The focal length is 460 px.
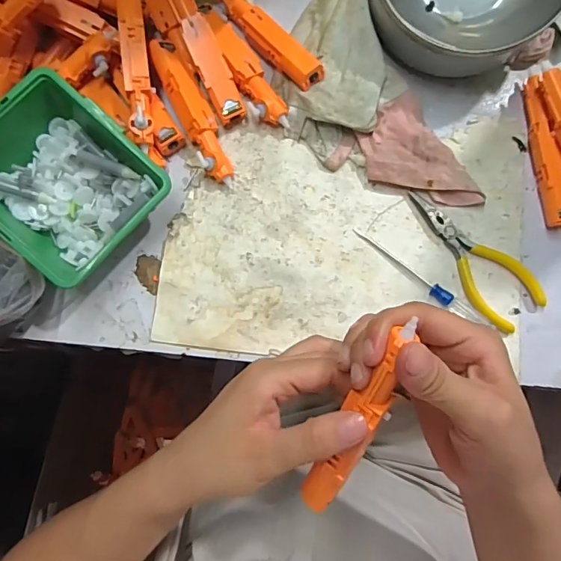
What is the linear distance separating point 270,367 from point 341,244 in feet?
0.482

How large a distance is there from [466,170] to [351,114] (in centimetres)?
10.3

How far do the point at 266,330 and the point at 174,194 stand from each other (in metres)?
0.134

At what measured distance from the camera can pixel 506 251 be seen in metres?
0.355

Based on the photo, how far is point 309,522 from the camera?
0.346m

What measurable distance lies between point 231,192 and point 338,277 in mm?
110

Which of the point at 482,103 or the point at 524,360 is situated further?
the point at 482,103

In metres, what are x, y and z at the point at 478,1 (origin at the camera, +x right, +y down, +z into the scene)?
(0.152, -0.215, 0.350)

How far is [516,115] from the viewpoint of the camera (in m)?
0.371

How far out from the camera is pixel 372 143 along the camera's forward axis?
0.363 m

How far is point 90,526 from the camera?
0.893 ft

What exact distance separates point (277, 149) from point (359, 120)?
0.069 meters

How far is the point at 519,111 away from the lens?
0.372 metres

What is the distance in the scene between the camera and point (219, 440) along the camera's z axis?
0.241m

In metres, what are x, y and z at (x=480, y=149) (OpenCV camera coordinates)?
(0.162, -0.106, 0.369)

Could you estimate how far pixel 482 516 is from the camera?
0.838ft

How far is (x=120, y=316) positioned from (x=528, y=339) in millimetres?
312

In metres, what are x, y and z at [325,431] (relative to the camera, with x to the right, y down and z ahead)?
(0.022, 0.073, 0.221)

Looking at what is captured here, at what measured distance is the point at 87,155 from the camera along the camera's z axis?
343mm
